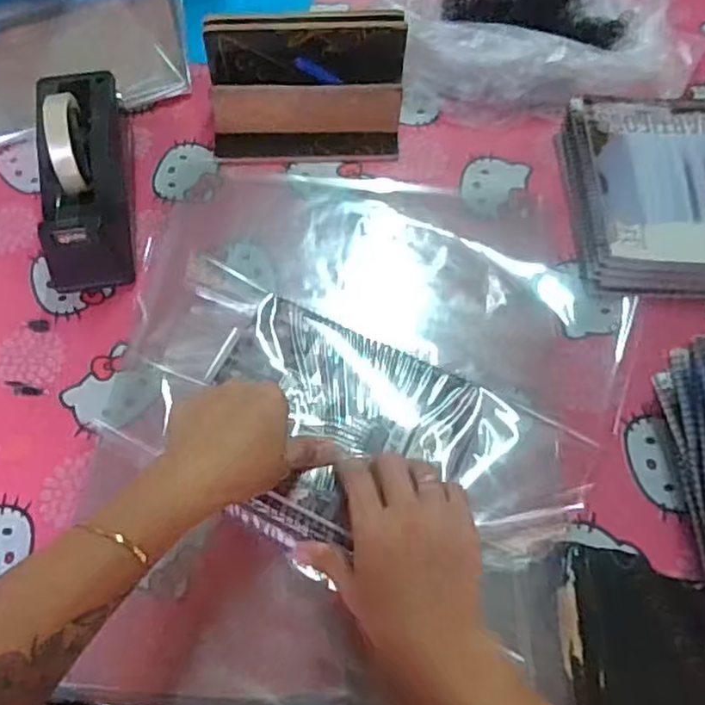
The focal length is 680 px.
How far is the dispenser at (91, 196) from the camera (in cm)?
65.1
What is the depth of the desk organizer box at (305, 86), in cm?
69.8
